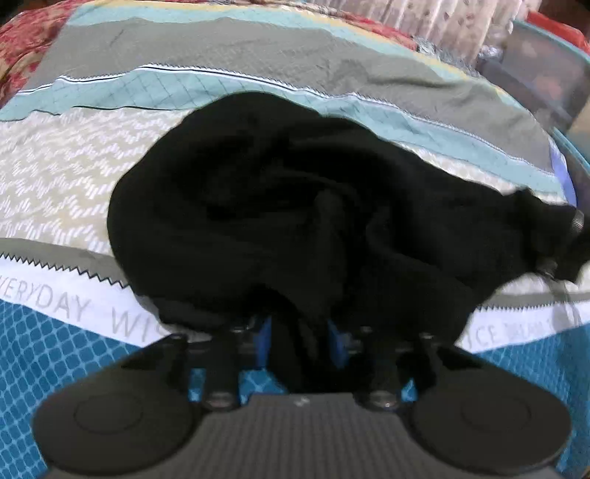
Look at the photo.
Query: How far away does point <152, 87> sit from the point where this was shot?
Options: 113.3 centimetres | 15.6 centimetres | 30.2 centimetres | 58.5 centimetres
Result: 30.2 centimetres
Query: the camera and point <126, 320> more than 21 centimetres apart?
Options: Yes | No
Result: No
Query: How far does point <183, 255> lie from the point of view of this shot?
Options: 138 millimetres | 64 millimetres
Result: 138 millimetres
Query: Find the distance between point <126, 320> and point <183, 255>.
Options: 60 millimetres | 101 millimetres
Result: 60 millimetres
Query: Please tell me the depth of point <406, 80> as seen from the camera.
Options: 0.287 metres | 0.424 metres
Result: 0.424 metres
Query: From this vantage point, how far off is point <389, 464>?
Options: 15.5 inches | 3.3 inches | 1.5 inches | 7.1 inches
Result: 1.5 inches
